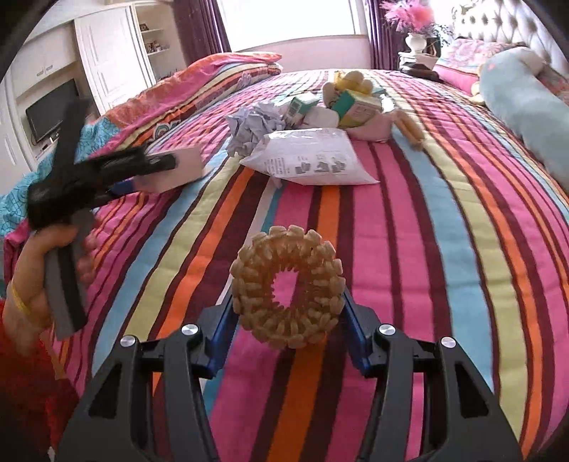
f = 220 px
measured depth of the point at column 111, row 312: 5.7 inches
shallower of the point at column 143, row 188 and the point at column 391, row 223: The point at column 391, row 223
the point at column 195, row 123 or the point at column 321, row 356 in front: The point at column 321, row 356
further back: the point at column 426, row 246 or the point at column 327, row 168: The point at column 327, row 168
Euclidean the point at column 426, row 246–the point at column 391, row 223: 1.3 inches
